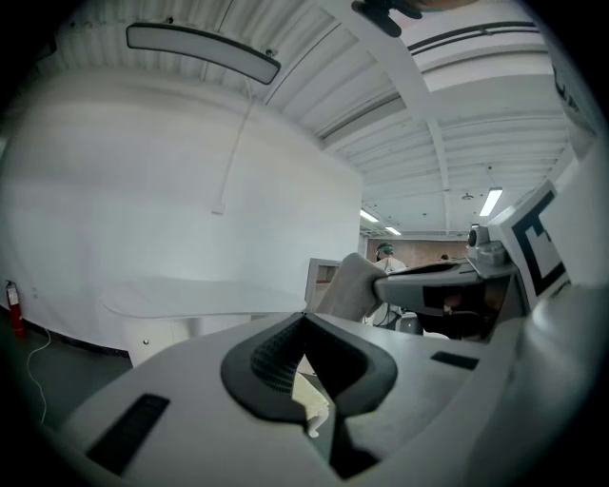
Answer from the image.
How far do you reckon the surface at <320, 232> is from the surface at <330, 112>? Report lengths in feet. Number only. 5.1
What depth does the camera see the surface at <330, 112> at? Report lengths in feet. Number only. 4.6
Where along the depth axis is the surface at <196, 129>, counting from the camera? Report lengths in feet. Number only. 3.0
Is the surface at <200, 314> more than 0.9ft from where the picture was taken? Yes.
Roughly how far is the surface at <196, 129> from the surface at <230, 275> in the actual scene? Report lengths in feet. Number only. 4.5
